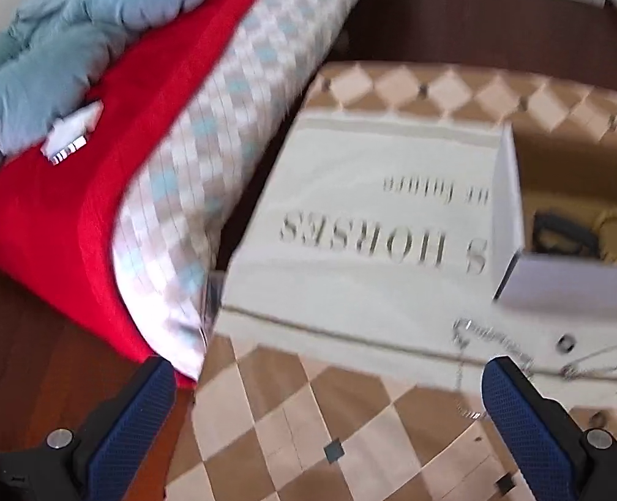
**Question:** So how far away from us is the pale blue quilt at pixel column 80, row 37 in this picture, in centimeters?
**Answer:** 48.5 centimeters

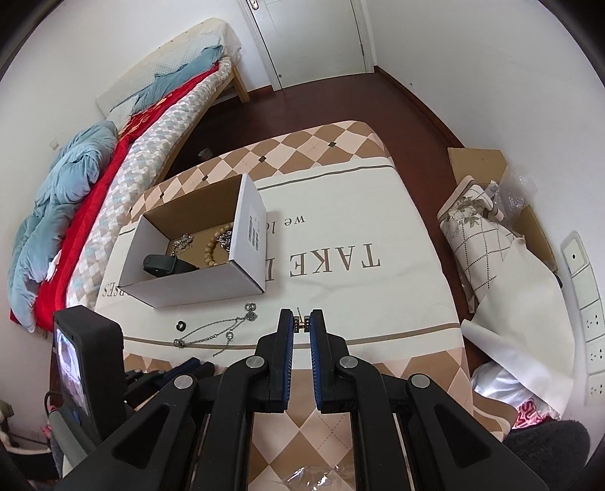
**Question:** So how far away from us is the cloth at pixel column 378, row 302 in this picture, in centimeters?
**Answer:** 21.2 centimeters

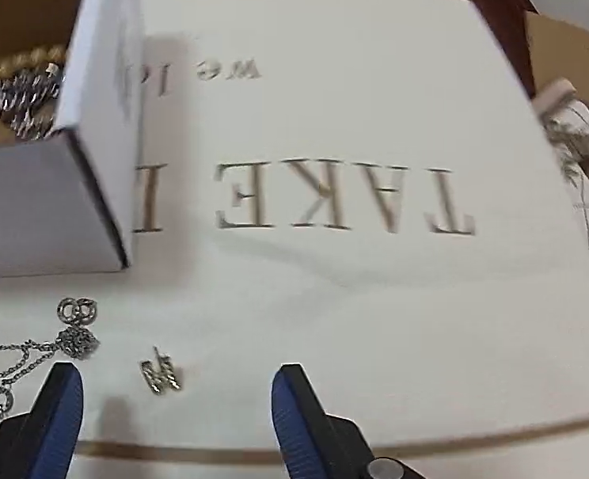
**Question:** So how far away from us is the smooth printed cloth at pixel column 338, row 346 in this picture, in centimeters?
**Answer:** 15.2 centimeters

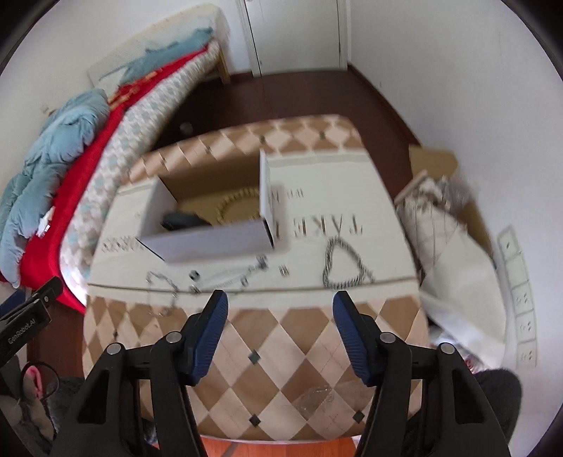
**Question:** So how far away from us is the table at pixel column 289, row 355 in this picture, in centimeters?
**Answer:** 22.6 centimeters

